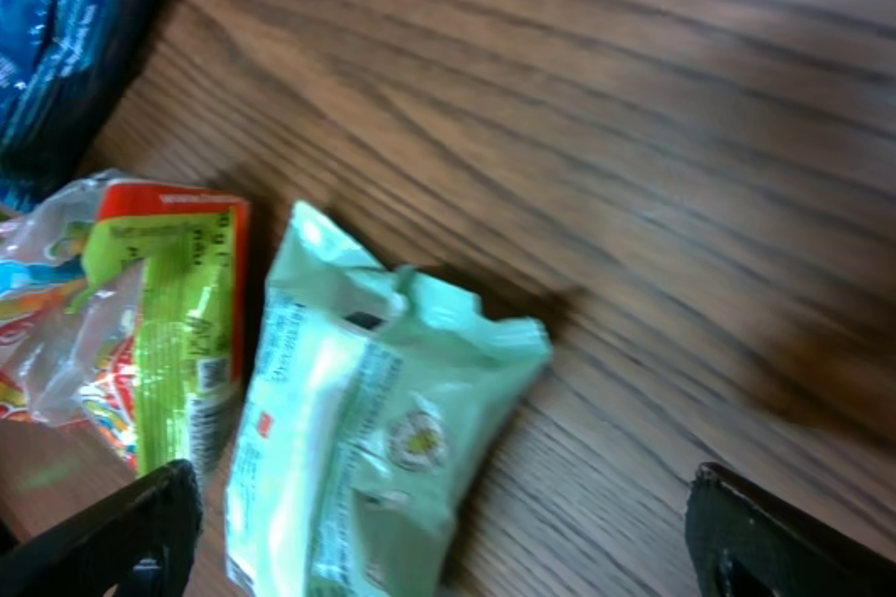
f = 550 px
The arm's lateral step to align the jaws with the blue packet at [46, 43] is 12.0 centimeters to the left.
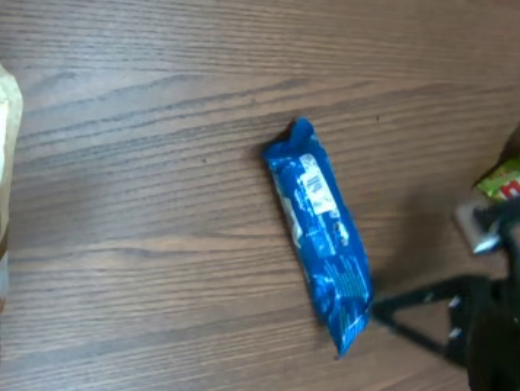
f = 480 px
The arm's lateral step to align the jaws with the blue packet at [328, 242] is 9.3 centimeters to the right.
